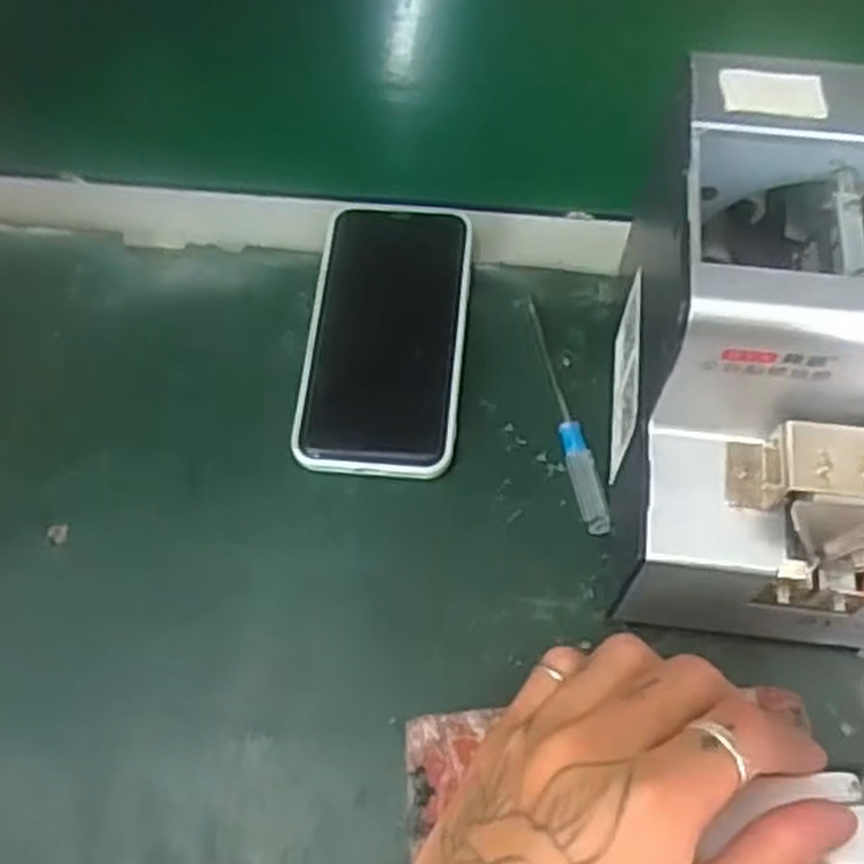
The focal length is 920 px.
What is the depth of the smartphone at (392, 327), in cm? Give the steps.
Opposite edges: (394, 207), (370, 475)
True size across the line of sight ~ 12.9 cm
Size in the image = sqrt((394 - 370)**2 + (475 - 207)**2) = 269 px
Depth = focal length * true size / size in the image = 920 * 12.9 / 269 = 44.1 cm
